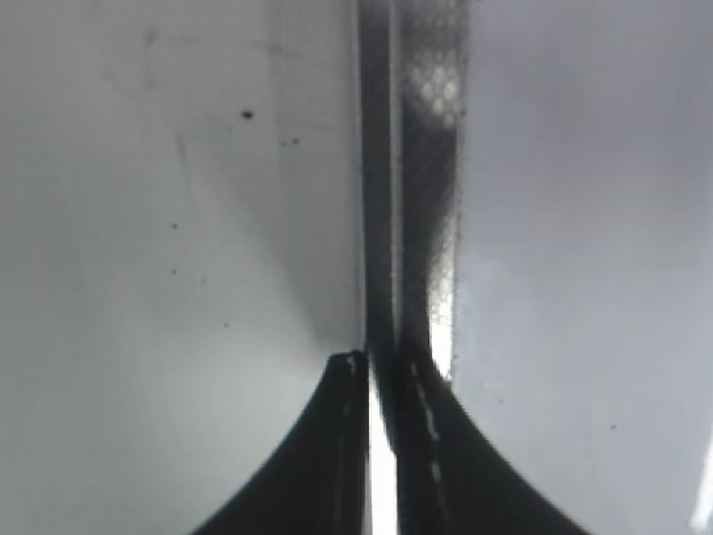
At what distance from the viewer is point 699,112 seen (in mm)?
97

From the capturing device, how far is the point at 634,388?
12.2 cm

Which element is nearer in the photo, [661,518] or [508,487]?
[508,487]

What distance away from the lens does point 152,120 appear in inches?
3.91

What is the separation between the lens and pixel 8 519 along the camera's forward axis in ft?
0.45

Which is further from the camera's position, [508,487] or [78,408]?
[78,408]

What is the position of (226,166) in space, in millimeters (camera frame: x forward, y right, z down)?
(102, -21, -16)

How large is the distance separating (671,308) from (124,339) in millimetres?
98

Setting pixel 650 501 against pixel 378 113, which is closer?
pixel 378 113

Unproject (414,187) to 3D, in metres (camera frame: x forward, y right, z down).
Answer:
(0.102, 0.009, -0.013)

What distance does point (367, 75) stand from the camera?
0.09 metres

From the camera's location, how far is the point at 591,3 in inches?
3.50

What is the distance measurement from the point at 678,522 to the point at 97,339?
12.4cm

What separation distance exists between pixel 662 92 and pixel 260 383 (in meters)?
0.09

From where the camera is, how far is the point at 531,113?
97 millimetres

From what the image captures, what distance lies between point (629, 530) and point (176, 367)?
101 millimetres

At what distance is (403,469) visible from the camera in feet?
0.32

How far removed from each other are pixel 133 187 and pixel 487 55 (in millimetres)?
60

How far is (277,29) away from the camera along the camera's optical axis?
91mm

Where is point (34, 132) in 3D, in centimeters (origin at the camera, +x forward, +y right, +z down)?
(10.2, -5.1, -2.1)
